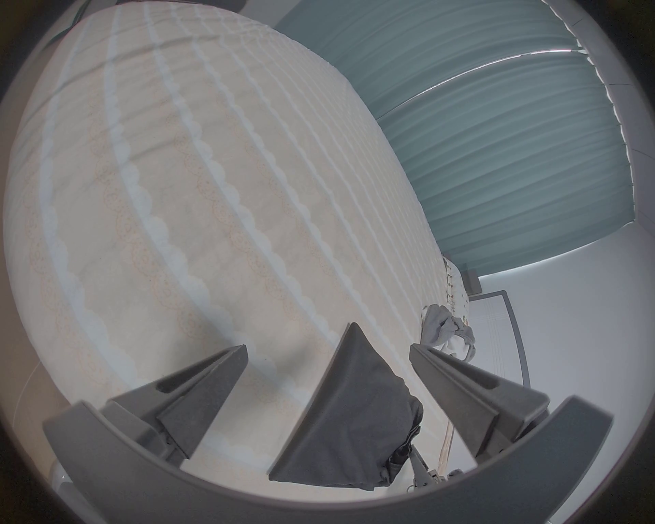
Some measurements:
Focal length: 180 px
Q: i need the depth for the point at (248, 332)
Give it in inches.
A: 5.4 in
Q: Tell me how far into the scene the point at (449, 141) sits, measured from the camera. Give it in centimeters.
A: 102.4 cm
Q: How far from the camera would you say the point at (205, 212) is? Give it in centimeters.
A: 13.3 cm
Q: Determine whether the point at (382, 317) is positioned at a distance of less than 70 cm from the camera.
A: yes
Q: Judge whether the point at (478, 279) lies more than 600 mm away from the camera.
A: yes
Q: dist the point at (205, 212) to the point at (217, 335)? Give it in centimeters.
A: 10.4 cm
